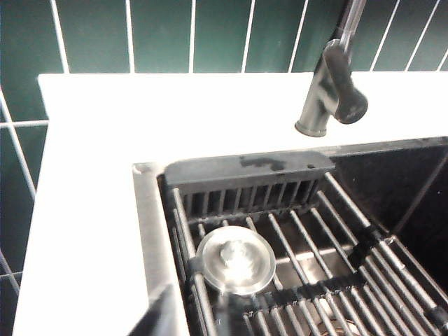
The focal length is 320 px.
The faucet is to the right of the end effector, true? Answer: Yes
Along the approach vector, what's the offset from the TCP to the faucet in millimetres? Answer in a sentence. Answer: The faucet is 310 mm ahead.
